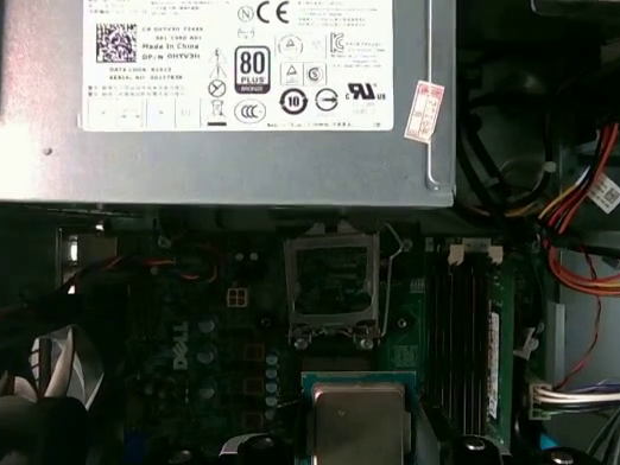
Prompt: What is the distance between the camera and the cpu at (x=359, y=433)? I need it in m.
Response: about 0.149 metres

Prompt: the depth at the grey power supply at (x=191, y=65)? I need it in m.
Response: about 0.118 metres

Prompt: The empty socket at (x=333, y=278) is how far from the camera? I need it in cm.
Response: about 25.9 centimetres

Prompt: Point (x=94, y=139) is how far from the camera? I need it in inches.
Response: about 4.7 inches

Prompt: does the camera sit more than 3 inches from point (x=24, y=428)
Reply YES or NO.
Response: YES

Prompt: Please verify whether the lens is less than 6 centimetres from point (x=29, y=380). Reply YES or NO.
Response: NO

